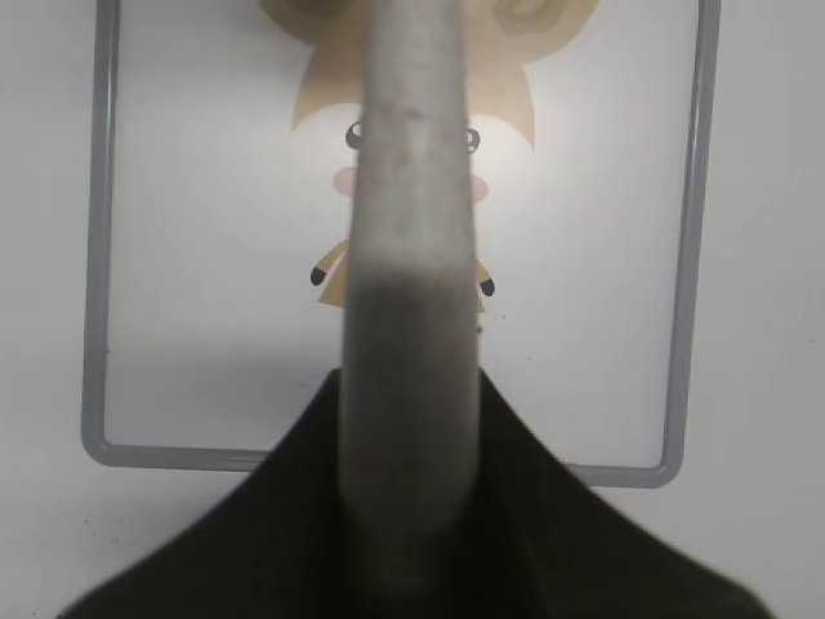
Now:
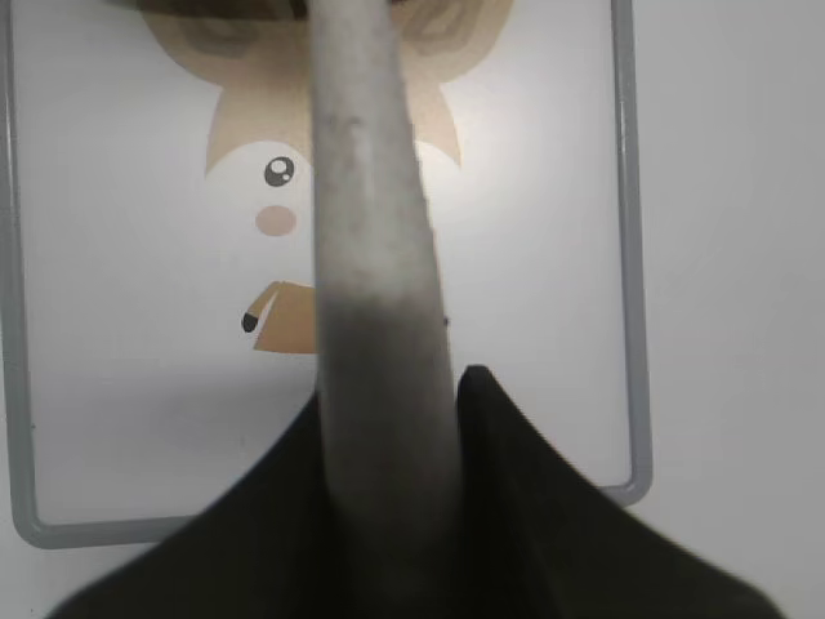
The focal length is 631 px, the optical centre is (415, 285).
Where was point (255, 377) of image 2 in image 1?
[318, 328]
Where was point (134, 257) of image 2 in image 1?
[216, 202]
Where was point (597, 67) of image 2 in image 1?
[678, 63]
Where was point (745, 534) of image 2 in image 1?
[763, 528]
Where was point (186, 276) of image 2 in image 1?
[262, 226]
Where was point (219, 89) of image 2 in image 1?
[312, 48]
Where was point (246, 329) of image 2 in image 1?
[314, 282]
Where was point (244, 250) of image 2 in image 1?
[319, 207]
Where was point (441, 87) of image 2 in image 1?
[524, 66]
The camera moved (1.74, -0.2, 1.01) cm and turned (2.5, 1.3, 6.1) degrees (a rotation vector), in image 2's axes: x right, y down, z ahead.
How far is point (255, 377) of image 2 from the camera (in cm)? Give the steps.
In image 1: (318, 328)
Lens distortion: small
Corrected for the turn = (318, 328) rotated by (-2.5, -1.3, -6.1) degrees = (310, 367)
Shift in x = 310 − 255 = 55 px
Pixels from centre = 310 − 415 = -105 px
Depth = (focal length × move right − pixels from centre × move ahead) / shift = (631 × 1.74 − (-105) × 1.01) / 55 = (1097.94 − (-106.05)) / 55 = 1203.99 / 55 = 21.9 cm
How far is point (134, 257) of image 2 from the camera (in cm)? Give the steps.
In image 1: (216, 202)
Lens distortion: small
Corrected for the turn = (216, 202) rotated by (-2.5, -1.3, -6.1) degrees = (195, 252)
Shift in x = 195 − 134 = 61 px
Pixels from centre = 195 − 415 = -220 px
Depth = (focal length × move right − pixels from centre × move ahead) / shift = (631 × 1.74 − (-220) × 1.01) / 61 = (1097.94 − (-222.2)) / 61 = 1320.14 / 61 = 21.6 cm
